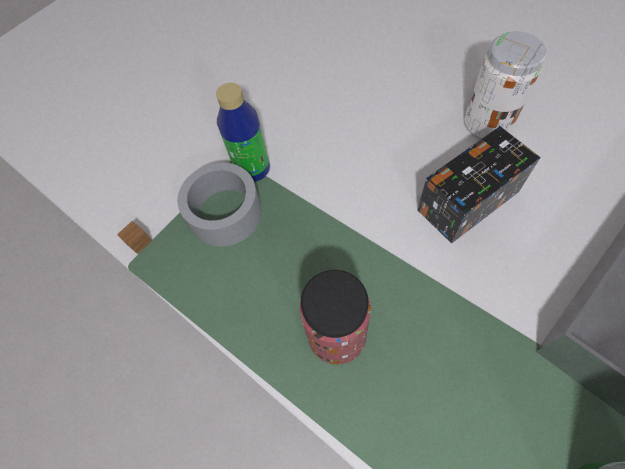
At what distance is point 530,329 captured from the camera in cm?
50.8

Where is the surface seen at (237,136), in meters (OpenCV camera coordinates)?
(-0.091, -0.120, 0.540)

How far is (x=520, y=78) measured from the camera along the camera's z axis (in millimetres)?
532

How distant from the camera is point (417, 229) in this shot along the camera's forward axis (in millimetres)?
577

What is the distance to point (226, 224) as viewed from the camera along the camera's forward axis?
542mm

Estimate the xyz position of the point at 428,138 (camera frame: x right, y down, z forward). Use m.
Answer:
(0.169, -0.139, 0.644)

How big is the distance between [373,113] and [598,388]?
45.3 centimetres

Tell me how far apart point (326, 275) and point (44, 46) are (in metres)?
0.731

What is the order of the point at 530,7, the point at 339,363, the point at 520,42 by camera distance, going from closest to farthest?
the point at 339,363
the point at 520,42
the point at 530,7

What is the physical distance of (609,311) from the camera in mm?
506

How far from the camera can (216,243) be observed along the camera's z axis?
0.575 m

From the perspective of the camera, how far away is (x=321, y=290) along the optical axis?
0.412 meters

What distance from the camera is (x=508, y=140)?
1.769 ft

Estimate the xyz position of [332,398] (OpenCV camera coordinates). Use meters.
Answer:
(0.022, 0.180, 0.487)

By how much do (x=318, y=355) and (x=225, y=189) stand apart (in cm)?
27.0

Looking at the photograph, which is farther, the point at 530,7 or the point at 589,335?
the point at 530,7

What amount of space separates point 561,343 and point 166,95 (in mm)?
653

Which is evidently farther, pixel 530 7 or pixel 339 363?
pixel 530 7

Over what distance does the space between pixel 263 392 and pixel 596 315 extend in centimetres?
83.3

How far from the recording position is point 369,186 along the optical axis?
61.3cm

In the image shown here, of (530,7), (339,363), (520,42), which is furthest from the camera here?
(530,7)

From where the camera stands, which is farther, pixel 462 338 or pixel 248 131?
pixel 248 131

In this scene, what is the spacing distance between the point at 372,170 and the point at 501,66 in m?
0.204
